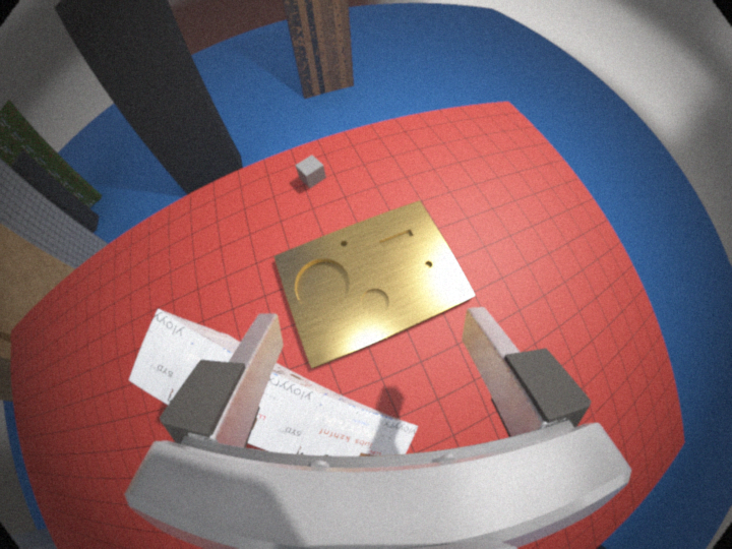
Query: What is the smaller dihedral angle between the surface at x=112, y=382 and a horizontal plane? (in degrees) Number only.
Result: 0
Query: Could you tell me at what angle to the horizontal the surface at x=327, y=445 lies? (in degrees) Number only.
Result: 28
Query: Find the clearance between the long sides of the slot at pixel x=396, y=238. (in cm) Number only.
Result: 0.7
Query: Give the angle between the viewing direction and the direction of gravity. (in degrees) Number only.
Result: 21
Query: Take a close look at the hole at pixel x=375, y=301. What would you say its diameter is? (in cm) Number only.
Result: 2.4
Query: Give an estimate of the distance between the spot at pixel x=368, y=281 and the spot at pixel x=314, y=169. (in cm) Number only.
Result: 13.2
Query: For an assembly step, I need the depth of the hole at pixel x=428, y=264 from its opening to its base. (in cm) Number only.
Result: 0.6
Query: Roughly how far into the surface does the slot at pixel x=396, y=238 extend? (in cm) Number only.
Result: 0.4
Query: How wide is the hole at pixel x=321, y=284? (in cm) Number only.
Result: 4.9
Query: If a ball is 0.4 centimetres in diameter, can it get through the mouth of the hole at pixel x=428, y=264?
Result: yes
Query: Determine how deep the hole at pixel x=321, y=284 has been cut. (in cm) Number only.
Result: 0.8
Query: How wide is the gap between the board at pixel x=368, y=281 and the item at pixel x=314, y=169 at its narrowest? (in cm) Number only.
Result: 6.8
